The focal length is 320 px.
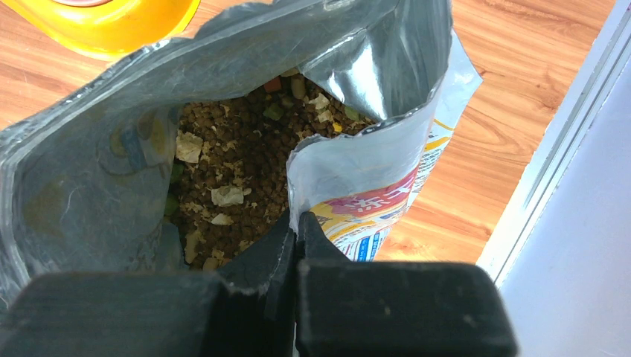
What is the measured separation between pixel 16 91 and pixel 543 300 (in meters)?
0.689

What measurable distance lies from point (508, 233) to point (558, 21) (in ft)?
0.873

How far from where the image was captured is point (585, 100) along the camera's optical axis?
38.4cm

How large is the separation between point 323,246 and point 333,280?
0.065 metres

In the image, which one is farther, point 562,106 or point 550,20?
point 562,106

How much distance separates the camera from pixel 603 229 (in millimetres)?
371

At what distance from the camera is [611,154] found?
0.385m

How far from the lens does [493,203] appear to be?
0.400 m

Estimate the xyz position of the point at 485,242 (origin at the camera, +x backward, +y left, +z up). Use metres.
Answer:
(-0.415, -0.227, -0.086)

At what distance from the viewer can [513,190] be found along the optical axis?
1.297ft

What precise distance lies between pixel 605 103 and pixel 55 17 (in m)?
0.629

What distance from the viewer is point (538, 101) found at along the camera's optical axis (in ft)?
1.198

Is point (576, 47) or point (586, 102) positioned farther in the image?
point (586, 102)

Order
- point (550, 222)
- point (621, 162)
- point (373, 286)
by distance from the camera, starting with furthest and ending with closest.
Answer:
1. point (550, 222)
2. point (621, 162)
3. point (373, 286)

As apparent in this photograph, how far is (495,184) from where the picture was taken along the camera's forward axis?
393 millimetres

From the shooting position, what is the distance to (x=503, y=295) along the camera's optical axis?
0.484m

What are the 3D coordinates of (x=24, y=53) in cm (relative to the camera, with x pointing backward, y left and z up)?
(-33.8, 30.7, 13.1)

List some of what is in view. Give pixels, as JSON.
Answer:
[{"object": "open foil bag", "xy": [372, 82]}]
